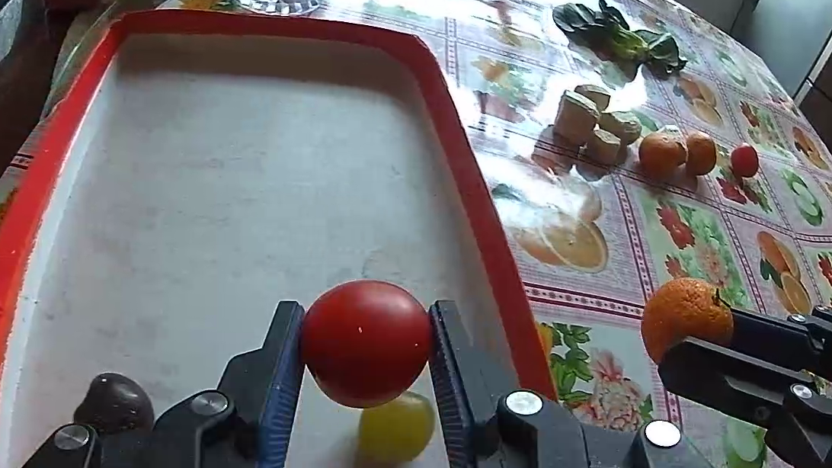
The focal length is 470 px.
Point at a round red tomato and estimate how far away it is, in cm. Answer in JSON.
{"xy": [369, 338], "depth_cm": 10.2}
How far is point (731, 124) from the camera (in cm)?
42.7
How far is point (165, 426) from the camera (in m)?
0.07
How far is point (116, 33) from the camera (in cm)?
25.5
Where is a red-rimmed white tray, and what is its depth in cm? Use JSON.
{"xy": [220, 165], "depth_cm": 23.0}
